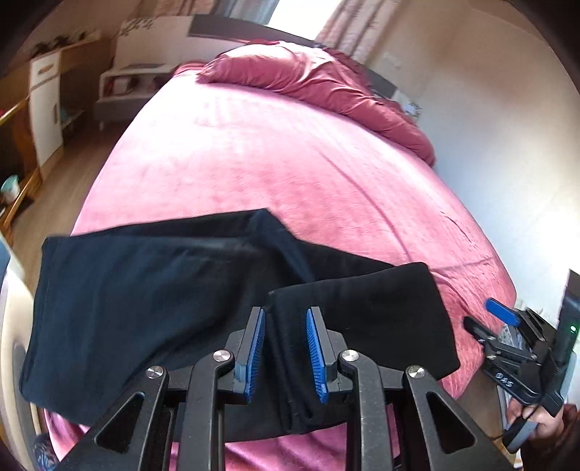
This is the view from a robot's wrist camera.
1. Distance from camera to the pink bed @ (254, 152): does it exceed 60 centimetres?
no
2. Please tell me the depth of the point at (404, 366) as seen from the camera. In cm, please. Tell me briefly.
Somewhere near 22.0 centimetres.
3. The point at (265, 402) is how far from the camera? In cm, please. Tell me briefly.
Depth: 17.2 centimetres.
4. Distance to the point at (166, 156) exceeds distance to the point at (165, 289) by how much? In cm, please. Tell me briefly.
The point at (166, 156) is 14.3 centimetres farther back.
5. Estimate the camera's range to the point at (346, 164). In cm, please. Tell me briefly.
It's about 56.8 centimetres away.
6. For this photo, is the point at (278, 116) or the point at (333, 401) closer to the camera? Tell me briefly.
It looks like the point at (333, 401) is nearer.
